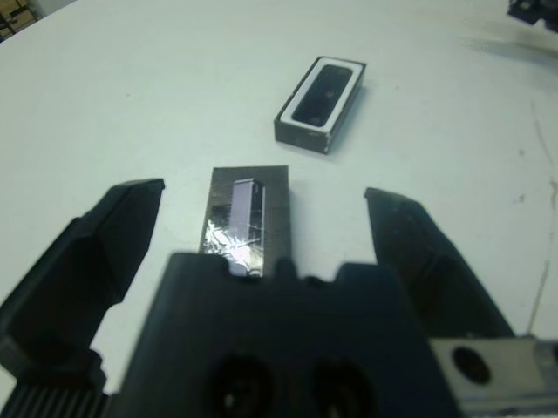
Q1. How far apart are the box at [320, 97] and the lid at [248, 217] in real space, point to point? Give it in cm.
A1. about 13.5 centimeters

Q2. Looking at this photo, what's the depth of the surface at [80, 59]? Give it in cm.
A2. about 35.0 centimeters

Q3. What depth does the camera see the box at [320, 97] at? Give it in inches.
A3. about 8.7 inches

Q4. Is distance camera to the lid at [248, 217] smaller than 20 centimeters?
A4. yes

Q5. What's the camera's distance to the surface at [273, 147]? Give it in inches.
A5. about 8.7 inches

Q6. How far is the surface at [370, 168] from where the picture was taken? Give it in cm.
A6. about 20.1 centimeters

